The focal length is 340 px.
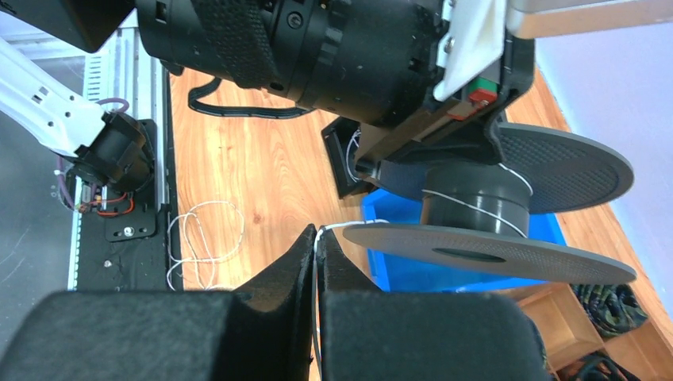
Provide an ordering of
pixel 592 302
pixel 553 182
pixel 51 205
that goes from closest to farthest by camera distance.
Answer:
1. pixel 553 182
2. pixel 592 302
3. pixel 51 205

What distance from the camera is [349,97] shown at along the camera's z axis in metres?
0.142

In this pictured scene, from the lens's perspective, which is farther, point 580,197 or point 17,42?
point 17,42

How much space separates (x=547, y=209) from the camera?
0.294 metres

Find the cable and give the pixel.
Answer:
(474, 207)

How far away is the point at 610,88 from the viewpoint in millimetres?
566

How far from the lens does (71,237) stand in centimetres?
49.0

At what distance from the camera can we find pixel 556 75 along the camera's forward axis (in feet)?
2.176

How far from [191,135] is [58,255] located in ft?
0.836

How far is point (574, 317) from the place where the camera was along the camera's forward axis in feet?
1.586

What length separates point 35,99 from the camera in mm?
333

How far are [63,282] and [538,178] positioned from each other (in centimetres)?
58.3

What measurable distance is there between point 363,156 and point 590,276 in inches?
6.62

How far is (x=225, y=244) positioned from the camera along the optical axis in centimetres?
50.7

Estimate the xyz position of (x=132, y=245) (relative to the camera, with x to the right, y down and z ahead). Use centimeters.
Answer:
(-29.0, 8.3, 49.1)

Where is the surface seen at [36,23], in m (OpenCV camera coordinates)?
(-0.114, -0.063, 0.129)

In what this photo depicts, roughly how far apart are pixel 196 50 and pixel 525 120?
656mm

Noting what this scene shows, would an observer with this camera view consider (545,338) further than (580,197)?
Yes
